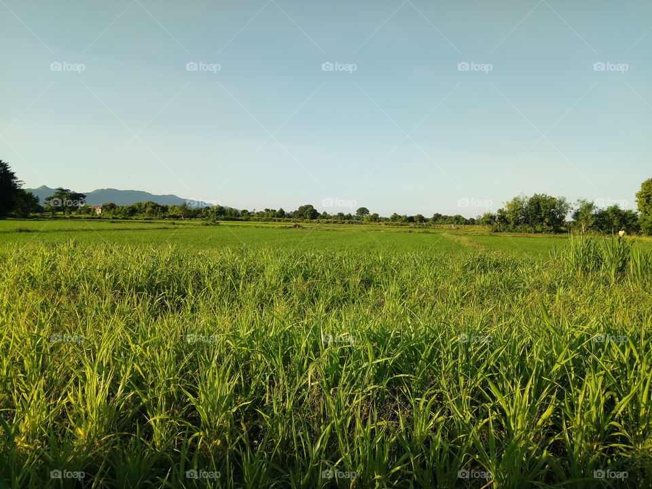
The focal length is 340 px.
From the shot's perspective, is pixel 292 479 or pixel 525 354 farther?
pixel 525 354

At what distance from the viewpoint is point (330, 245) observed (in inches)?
794

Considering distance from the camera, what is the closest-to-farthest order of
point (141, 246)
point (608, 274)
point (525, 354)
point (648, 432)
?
point (648, 432), point (525, 354), point (608, 274), point (141, 246)

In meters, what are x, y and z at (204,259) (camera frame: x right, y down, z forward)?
(-3.16, 0.38, 8.83)

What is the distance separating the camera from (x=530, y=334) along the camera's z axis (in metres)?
3.35

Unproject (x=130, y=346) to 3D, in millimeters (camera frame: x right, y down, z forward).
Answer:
(-1980, 1026, 3422)

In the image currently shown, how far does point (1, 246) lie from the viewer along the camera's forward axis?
11.1 m

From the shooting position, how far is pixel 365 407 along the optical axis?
8.59ft

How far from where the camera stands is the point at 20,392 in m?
2.87

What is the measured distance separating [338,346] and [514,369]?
149cm

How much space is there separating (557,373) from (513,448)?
1267 millimetres

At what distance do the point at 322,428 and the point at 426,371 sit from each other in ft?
3.74

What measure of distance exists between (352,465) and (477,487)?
0.80m

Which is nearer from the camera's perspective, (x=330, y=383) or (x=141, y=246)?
(x=330, y=383)

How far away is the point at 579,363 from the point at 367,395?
206 centimetres

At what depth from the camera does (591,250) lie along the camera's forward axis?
9.63 m

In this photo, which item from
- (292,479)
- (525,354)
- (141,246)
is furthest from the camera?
(141,246)

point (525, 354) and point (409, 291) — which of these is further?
point (409, 291)

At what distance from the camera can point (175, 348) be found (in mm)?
3279

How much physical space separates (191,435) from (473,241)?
3342 cm

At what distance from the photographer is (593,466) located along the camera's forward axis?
225 cm

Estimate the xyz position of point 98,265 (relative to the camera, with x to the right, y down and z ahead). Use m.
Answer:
(-4.67, 0.44, 6.97)

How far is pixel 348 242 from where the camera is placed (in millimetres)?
23594
